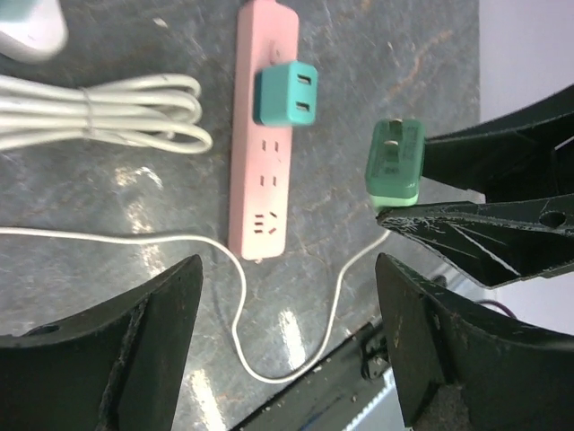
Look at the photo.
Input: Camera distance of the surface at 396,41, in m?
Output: 0.409
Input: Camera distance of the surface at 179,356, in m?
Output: 0.117
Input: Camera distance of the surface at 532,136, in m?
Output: 0.191
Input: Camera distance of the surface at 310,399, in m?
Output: 0.398
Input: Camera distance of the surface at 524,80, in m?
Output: 0.544
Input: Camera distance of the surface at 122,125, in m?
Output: 0.209
